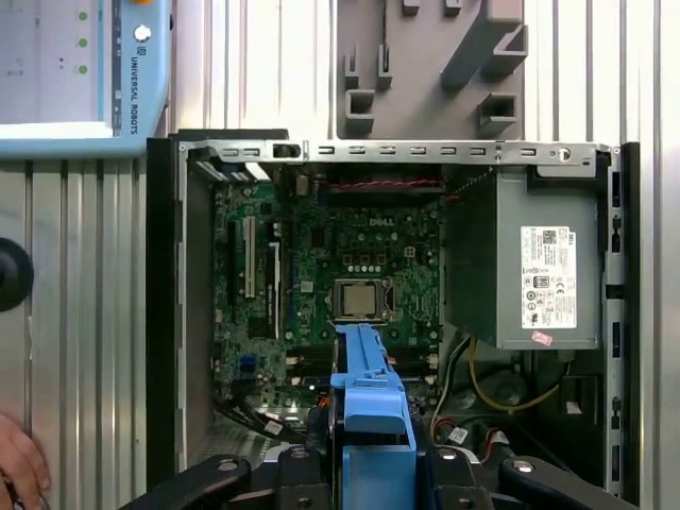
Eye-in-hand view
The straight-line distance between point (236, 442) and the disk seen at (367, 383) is 32.1 centimeters.
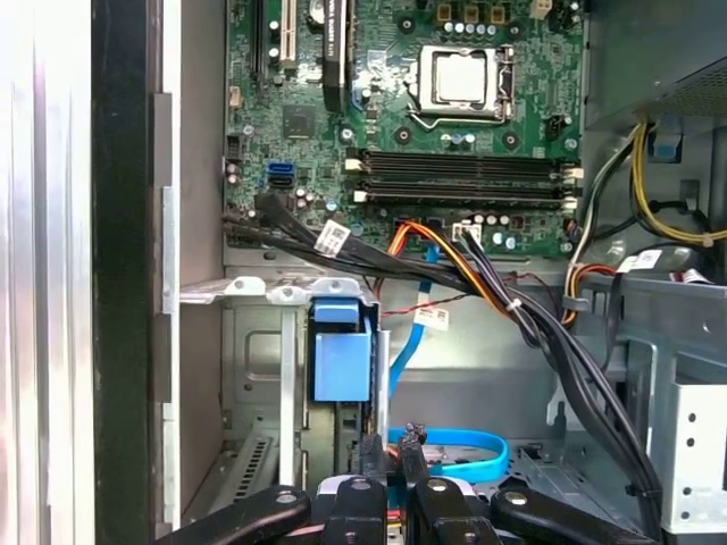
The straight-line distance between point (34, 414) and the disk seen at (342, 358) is 28.3 centimeters.
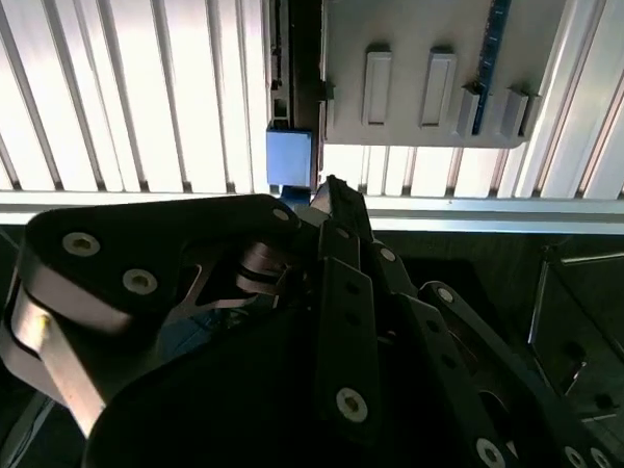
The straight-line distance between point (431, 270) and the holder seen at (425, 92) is 111.3 centimeters.
